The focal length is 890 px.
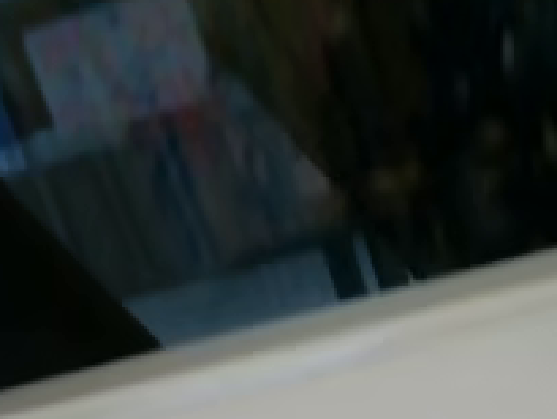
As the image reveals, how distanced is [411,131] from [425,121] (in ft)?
0.041

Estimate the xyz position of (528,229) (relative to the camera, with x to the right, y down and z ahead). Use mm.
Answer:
(186, 14, 641)

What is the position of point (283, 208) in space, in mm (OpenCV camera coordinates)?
(6, 0, 671)

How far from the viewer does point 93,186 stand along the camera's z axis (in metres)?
0.695

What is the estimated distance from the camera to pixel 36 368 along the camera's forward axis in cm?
74.6

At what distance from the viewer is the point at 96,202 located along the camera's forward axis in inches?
27.47

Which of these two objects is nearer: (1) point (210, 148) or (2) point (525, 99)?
(2) point (525, 99)

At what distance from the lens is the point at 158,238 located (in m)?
0.695

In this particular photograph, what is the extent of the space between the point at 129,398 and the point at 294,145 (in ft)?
0.758

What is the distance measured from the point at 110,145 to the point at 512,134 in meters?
0.292

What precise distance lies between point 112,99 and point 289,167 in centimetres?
13.3

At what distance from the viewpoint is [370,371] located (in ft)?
2.123

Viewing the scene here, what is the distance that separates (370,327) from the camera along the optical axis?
647 millimetres

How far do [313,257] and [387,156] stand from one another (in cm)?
9.6

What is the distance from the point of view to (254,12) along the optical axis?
2.095ft

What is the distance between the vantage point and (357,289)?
67.7cm

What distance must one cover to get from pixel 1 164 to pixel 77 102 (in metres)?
0.079

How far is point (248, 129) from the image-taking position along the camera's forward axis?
25.99 inches

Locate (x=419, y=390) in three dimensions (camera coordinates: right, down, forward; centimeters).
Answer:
(10.5, 13.4, 64.3)
